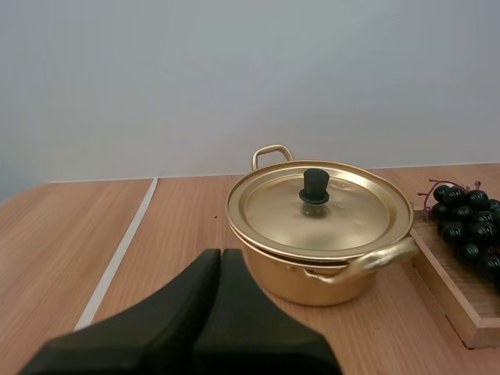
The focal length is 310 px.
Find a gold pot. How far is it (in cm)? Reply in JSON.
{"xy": [318, 224], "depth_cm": 25.7}
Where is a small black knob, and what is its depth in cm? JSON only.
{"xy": [315, 194], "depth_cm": 27.9}
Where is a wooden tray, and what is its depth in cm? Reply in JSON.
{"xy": [469, 300], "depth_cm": 26.1}
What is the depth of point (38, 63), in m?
0.406
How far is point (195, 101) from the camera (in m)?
0.441
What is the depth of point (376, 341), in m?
0.242
